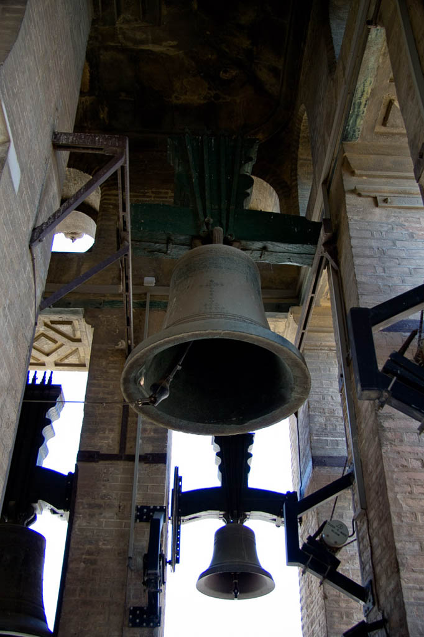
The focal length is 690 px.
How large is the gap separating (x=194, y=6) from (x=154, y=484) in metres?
6.68

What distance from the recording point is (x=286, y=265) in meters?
10.1

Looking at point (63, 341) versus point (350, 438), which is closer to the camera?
point (350, 438)

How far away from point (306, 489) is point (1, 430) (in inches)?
182

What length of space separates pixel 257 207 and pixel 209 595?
732 centimetres

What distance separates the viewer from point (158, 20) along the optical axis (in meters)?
9.57

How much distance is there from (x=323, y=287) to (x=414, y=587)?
4.72 metres

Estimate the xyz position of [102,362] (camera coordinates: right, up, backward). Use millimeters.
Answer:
(-1419, -567, -8945)

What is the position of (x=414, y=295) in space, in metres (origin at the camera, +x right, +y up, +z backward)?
(1.16, 0.13, -3.97)

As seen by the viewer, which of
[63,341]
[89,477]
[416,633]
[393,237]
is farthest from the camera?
[63,341]

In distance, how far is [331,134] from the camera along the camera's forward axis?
7586mm

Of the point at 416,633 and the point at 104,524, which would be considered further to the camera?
the point at 104,524

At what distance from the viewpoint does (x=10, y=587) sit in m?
5.95

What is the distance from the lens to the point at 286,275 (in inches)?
396

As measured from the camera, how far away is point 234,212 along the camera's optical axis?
21.3 feet

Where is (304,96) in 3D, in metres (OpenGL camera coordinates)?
(1.32, 3.16, -9.84)

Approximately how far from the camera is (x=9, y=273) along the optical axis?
4930 mm

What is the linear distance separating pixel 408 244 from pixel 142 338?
13.0 feet

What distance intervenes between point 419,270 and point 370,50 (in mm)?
2173

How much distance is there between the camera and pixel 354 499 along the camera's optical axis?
572 cm

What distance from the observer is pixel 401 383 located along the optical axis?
375 cm

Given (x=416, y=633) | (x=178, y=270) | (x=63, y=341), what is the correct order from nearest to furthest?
(x=416, y=633) → (x=178, y=270) → (x=63, y=341)

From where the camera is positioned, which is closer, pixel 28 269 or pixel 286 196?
pixel 28 269
